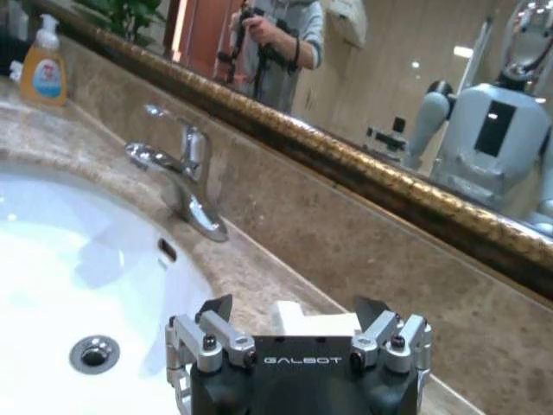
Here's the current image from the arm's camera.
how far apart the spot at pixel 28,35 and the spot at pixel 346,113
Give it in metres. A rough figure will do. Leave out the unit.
1.9
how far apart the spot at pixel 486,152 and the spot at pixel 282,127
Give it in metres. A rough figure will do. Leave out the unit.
0.7
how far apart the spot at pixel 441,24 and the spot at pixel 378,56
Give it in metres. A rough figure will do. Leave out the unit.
0.4
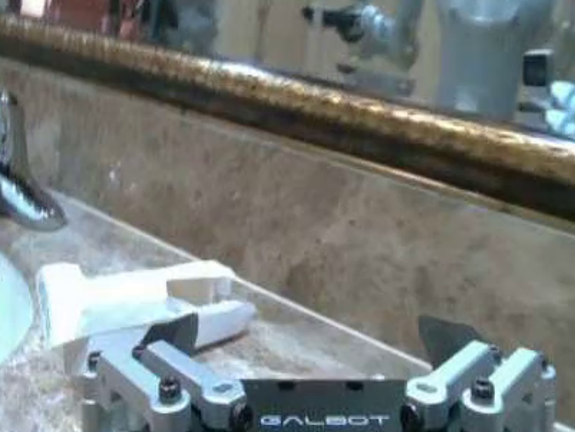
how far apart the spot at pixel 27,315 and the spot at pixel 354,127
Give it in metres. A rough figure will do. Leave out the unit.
0.3
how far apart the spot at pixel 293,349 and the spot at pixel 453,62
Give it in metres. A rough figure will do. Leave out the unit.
0.7
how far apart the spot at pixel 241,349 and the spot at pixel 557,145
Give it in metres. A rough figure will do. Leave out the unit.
0.3
